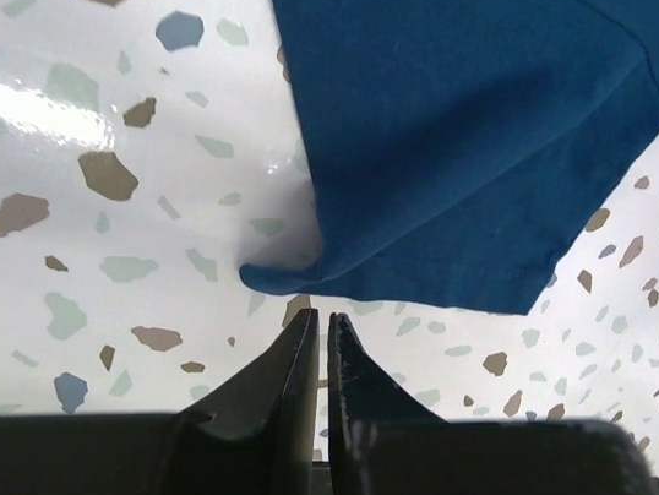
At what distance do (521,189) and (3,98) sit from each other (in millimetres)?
209

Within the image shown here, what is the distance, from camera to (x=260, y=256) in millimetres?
205

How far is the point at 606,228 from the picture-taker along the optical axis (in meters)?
0.25

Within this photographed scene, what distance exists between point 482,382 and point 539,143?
0.14 metres

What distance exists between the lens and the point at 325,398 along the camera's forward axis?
3.26 inches

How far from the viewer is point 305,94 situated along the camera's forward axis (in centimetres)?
18.1

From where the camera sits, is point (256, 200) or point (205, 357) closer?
point (256, 200)

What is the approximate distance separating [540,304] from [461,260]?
67 mm

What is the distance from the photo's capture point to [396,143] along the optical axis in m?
0.20

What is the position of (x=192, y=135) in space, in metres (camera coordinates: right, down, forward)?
(-0.050, -0.041, 0.178)

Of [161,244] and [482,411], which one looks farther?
[482,411]

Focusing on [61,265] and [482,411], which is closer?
[61,265]

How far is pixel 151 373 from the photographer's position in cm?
21.5

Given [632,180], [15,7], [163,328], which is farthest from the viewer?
[632,180]

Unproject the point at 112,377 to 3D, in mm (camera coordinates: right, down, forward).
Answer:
(-94, 57, 211)

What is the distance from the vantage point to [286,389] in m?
0.09

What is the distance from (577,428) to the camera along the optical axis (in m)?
0.03

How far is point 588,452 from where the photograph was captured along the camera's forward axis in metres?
0.03

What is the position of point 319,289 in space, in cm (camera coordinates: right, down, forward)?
(-0.5, 1.9, 21.8)

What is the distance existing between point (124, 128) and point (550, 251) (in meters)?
0.21

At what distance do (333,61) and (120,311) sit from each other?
5.18 inches

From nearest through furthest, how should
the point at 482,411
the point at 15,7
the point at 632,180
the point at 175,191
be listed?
the point at 15,7
the point at 175,191
the point at 632,180
the point at 482,411

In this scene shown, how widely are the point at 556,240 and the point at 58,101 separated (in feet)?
0.75
